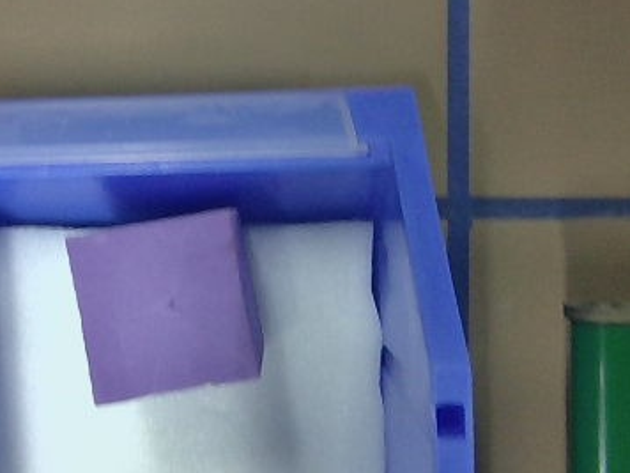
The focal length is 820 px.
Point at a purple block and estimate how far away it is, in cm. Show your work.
Location: (163, 302)
Edges: (152, 222), (181, 388)
Span in the image = sqrt((181 - 152)**2 + (388 - 222)**2) = 169 px
Actual span ~ 6.0 cm
Distance = focal length * actual span / span in the image = 820 * 6.0 / 169 = 29.1 cm
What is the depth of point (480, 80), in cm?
34.8
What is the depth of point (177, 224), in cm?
29.3
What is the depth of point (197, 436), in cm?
32.4
